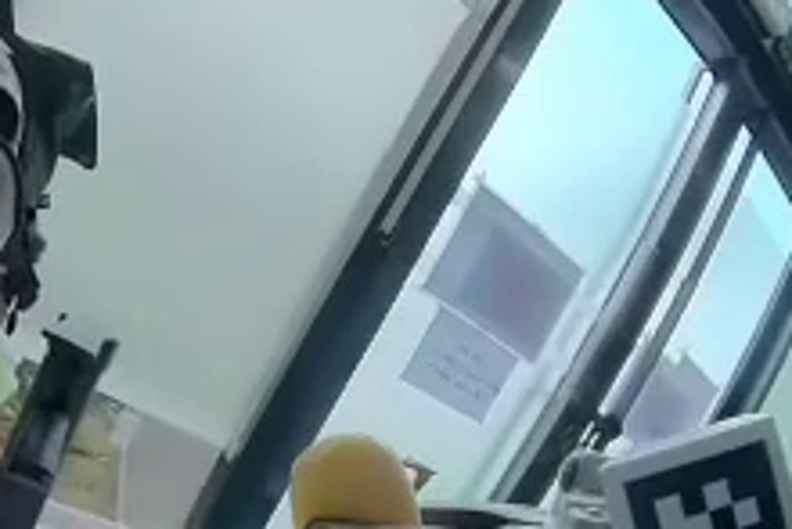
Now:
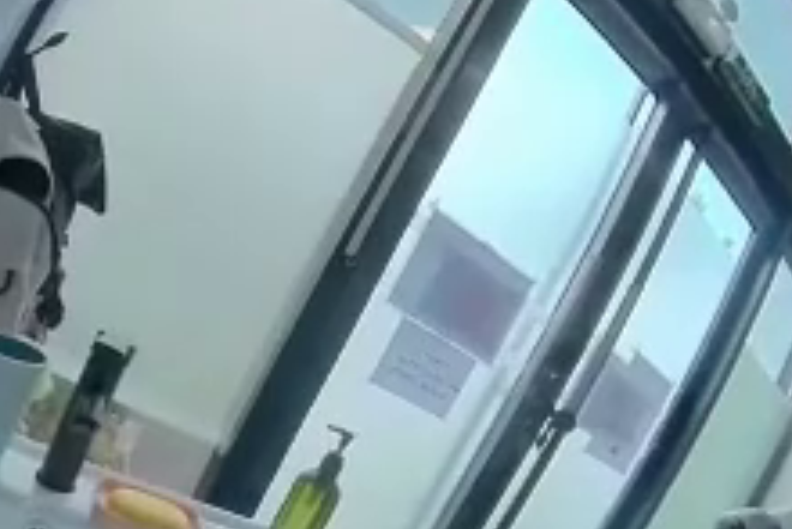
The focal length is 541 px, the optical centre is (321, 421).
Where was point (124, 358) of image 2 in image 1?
[96, 358]
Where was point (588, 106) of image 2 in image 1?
[645, 79]
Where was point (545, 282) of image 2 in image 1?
[595, 272]
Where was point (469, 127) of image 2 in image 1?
[519, 95]
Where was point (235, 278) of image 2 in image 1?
[251, 257]
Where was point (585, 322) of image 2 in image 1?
[635, 318]
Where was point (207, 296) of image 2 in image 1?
[217, 277]
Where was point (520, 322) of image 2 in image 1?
[567, 315]
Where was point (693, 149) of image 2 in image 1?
[749, 135]
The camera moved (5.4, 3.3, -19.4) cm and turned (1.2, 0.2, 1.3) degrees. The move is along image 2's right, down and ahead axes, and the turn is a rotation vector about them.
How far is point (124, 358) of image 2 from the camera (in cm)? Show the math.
Match in image 1: (96, 358)
Lens distortion: too large to triangulate
Depth by eye ≈ 53.3 cm
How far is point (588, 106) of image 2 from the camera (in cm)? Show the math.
Match in image 1: (645, 79)
Lens distortion: too large to triangulate
Depth by eye ≈ 151.8 cm
